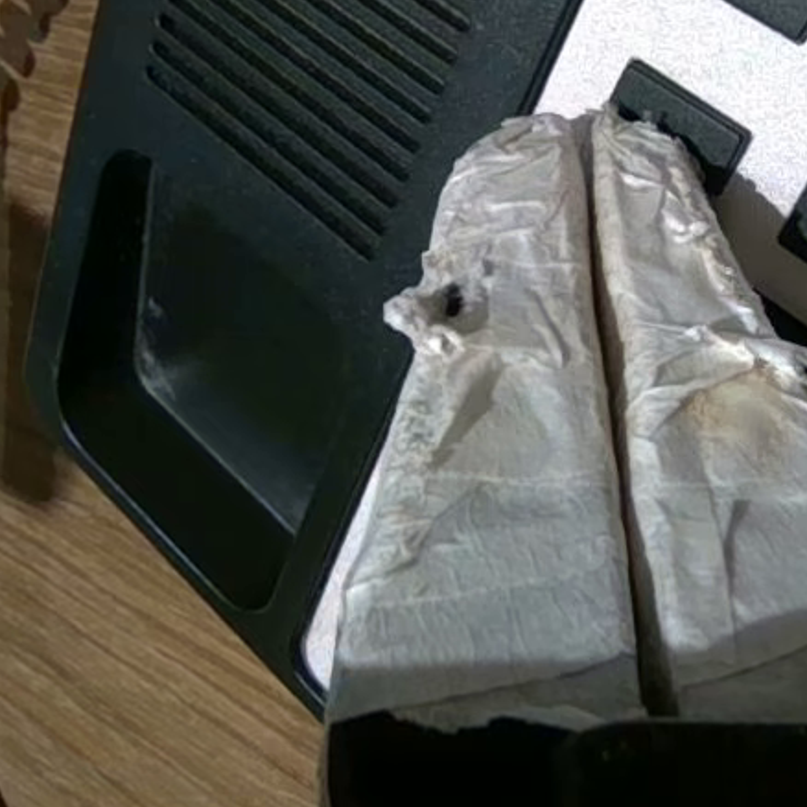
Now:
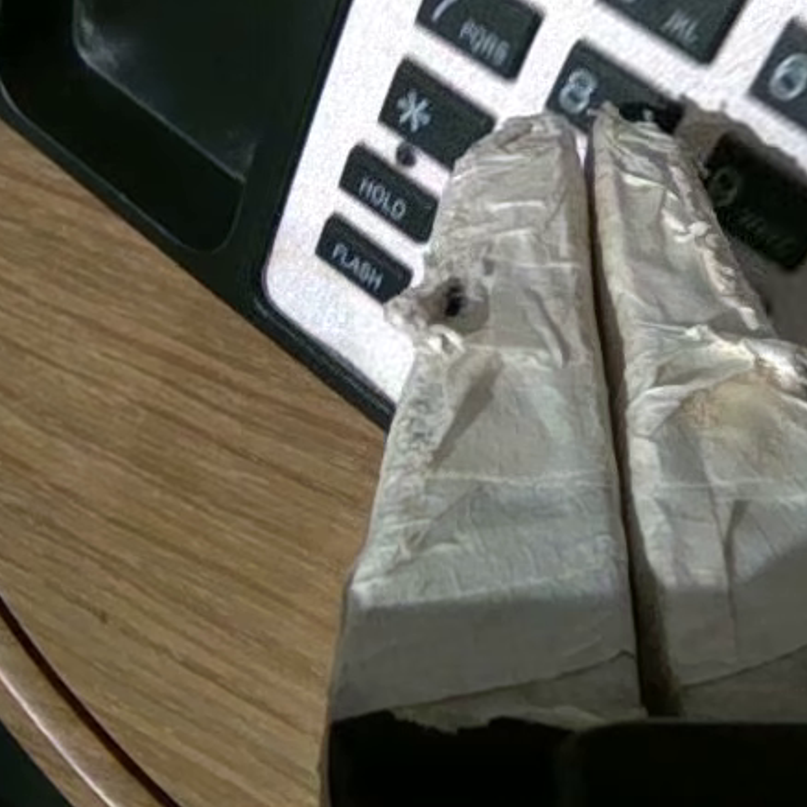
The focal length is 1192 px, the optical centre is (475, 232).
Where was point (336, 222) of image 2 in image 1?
hidden
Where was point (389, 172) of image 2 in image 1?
hidden
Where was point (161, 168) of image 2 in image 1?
[213, 515]
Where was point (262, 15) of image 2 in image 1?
[317, 388]
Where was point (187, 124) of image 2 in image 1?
[241, 471]
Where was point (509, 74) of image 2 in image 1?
hidden
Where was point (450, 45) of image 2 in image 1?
hidden
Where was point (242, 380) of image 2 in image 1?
[289, 701]
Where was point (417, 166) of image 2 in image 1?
hidden
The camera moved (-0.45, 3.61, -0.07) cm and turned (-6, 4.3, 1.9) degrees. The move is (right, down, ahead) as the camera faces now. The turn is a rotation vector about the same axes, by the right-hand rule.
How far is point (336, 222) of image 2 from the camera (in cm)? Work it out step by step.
In image 1: hidden, so can't triangulate
Depth by eye ~ 16.4 cm
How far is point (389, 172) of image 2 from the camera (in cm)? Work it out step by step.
In image 1: hidden, so can't triangulate
Depth by eye ~ 15.6 cm
